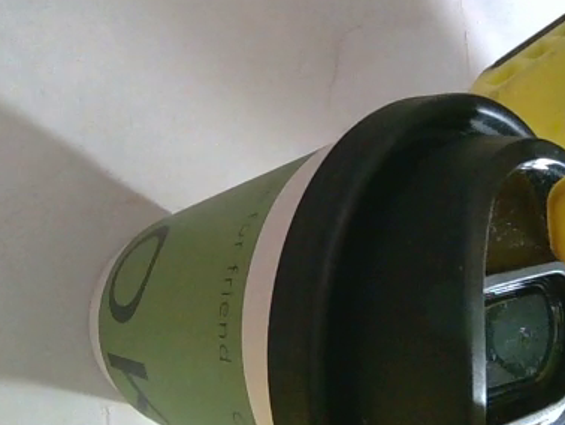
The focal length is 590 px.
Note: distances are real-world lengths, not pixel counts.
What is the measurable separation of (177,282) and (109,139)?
0.264 ft

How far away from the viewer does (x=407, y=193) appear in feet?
0.286

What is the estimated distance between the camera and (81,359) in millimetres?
173

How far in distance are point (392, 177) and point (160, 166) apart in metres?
0.121

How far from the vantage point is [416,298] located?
3.11 inches

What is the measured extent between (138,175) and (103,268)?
3.2cm

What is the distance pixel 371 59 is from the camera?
0.889 feet

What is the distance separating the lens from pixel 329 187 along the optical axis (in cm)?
8.9

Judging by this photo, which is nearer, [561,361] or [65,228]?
[561,361]

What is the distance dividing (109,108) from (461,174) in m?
0.133

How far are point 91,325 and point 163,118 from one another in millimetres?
71

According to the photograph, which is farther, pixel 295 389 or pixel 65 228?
pixel 65 228

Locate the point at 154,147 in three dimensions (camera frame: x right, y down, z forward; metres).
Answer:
(-0.042, -0.021, 0.197)

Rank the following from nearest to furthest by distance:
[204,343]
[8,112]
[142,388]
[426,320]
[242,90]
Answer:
[426,320] < [204,343] < [142,388] < [8,112] < [242,90]

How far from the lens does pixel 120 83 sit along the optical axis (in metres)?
0.192

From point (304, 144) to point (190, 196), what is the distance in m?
0.058

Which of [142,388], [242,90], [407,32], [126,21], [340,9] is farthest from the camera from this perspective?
[407,32]

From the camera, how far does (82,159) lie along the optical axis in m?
0.181

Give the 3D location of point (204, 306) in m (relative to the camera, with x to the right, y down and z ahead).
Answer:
(-0.014, 0.017, 0.109)

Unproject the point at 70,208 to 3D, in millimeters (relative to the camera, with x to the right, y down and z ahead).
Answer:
(-62, -1, 177)

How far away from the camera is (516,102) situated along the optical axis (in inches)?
6.22

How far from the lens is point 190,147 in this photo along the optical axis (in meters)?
0.205

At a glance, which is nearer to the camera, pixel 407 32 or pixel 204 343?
pixel 204 343
